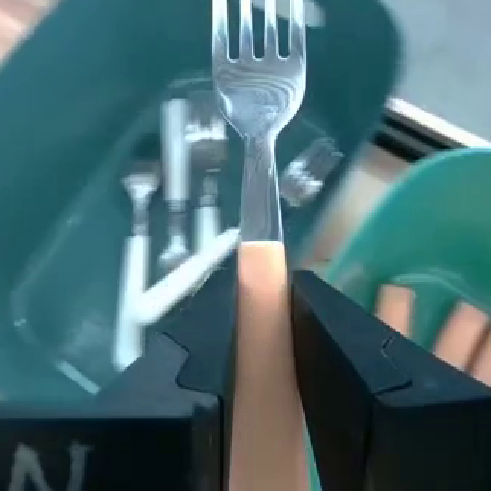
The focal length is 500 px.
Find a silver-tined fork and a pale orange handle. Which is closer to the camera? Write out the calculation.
Silver-tined fork: pixel (261, 84), depth ≈ 12.4 cm
Pale orange handle: pixel (267, 467), depth ≈ 8.7 cm
Depths: 8.7 < 12.4
Answer: pale orange handle
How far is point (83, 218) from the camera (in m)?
0.350
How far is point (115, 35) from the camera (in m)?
0.321
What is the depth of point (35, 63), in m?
0.286
